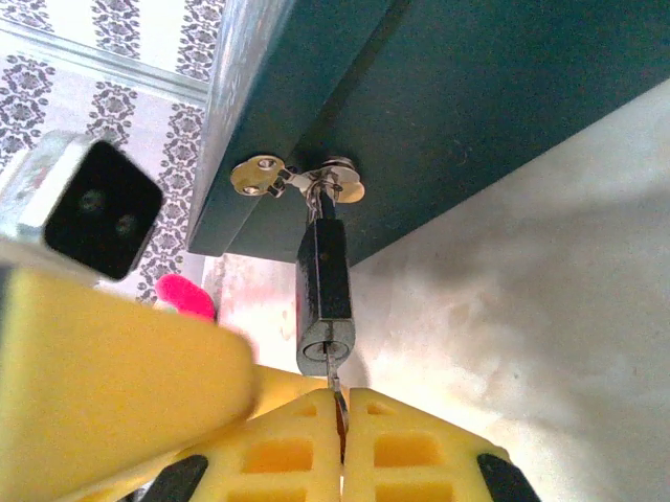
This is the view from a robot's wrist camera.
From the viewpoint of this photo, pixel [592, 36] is 2.9 inches away.
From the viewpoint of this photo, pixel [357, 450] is 2.6 inches away.
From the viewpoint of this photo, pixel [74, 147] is 5.6 inches away.
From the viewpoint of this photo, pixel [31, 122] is 27.9 inches away.
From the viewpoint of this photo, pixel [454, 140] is 4.0 inches away.
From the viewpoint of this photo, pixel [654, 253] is 3.1 inches away.
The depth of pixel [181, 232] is 31.3 inches.
